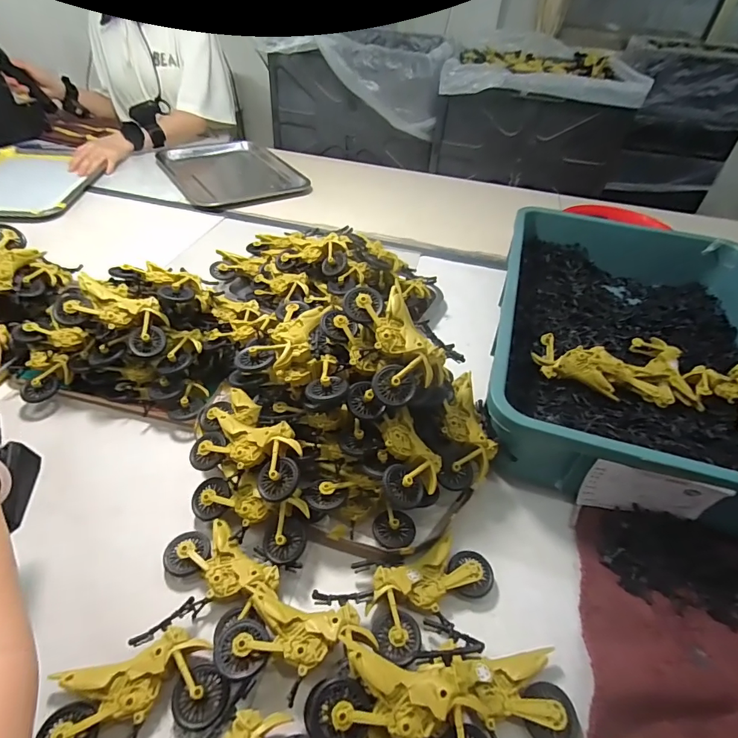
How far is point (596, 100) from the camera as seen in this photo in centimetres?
96.0

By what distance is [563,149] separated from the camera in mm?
1049

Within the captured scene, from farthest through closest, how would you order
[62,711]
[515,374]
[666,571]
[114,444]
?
1. [515,374]
2. [114,444]
3. [666,571]
4. [62,711]

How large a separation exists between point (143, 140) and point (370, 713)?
1.232m

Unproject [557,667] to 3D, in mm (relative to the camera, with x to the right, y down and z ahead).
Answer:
(148, 233, 336)

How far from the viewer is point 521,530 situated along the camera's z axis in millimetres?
415

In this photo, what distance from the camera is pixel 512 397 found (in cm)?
48.3

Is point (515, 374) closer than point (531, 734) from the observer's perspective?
No

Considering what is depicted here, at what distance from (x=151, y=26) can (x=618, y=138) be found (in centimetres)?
114.4

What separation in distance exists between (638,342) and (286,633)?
21.28 inches

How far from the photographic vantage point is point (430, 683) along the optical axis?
284 millimetres

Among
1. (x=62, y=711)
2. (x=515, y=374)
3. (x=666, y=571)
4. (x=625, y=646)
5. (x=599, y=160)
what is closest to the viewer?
(x=62, y=711)

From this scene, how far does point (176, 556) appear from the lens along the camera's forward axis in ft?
1.206

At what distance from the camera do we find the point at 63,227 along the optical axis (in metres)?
0.780

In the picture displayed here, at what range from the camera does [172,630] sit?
32.0cm

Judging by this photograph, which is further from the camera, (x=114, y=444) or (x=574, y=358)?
(x=574, y=358)

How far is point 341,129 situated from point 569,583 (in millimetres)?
1148

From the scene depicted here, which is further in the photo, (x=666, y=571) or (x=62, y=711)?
(x=666, y=571)

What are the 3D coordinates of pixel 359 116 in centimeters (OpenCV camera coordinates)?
(-2.4, -65.1, 110.5)

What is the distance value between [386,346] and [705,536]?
348 millimetres

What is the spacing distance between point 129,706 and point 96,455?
23.5 cm

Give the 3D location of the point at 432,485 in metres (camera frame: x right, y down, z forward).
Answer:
(0.056, 0.102, 0.375)

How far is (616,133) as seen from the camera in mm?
996
